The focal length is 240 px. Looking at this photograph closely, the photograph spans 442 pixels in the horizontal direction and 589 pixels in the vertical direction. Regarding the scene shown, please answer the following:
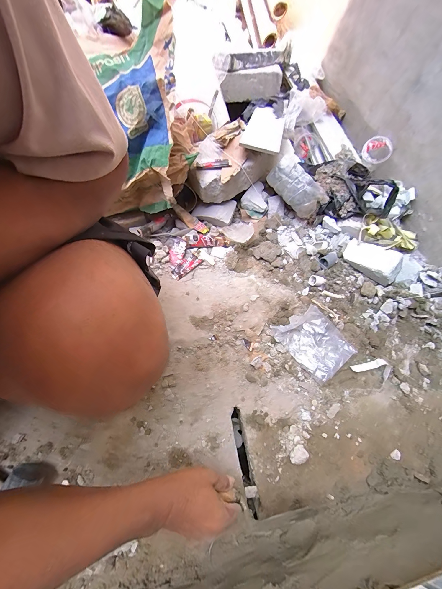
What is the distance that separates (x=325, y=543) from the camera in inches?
14.97

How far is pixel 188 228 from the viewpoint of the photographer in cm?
65.2

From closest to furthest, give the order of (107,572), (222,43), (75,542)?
(75,542)
(107,572)
(222,43)

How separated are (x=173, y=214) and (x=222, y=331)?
35.2cm

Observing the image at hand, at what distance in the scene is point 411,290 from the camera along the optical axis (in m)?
0.554

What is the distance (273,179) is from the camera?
0.624 meters

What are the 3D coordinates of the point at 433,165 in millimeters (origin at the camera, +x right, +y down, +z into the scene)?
(508, -309, 570)

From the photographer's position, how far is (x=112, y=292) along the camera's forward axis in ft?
0.574

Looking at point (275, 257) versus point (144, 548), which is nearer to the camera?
point (144, 548)

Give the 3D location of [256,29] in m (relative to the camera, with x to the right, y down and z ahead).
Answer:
(0.141, -1.063, 0.953)

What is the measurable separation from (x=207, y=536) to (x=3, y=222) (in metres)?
0.441

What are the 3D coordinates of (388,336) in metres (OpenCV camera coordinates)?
(0.391, 0.099, 0.554)

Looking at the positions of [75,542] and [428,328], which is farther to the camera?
[428,328]

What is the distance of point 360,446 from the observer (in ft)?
1.626

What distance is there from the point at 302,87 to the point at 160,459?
112.3cm

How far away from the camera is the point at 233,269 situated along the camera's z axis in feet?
2.073

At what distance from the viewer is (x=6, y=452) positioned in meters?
0.481

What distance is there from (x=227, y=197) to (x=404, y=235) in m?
0.463

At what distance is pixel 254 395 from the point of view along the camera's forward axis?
20.88 inches

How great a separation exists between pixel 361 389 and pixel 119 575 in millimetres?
575

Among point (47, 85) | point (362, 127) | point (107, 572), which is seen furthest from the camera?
point (362, 127)

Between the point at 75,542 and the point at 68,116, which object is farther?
the point at 75,542

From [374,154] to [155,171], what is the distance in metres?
0.599
